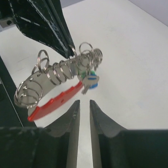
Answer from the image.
Q: What distance separates point (157, 101) from the camera?
a) 18 in
b) 9 in
A: a) 18 in
Q: What's the spatial distance between point (50, 84) and point (138, 114)?
a) 10 in
b) 7 in
c) 14 in
d) 21 in
A: c) 14 in
Q: Which is closer to where the photo was taken from, point (11, 43) or point (50, 84)?
a) point (11, 43)
b) point (50, 84)
A: b) point (50, 84)
Q: Between point (163, 101) and point (160, 47), what's the distance?
a) 29 in
b) 10 in
c) 17 in
A: b) 10 in
Q: Measure the straight-line distance from point (101, 121) to point (11, 43).
a) 24 in
b) 12 in
c) 3 in
d) 6 in
A: a) 24 in
Q: is point (163, 101) more distant from the lens than point (160, 47)
a) No
b) Yes
A: a) No
Q: Find the distance between point (101, 121) and the camera.
a) 2 in
b) 3 in
A: b) 3 in
Q: Estimate how far from the lens point (138, 114) is.
a) 37 in
b) 17 in
A: b) 17 in
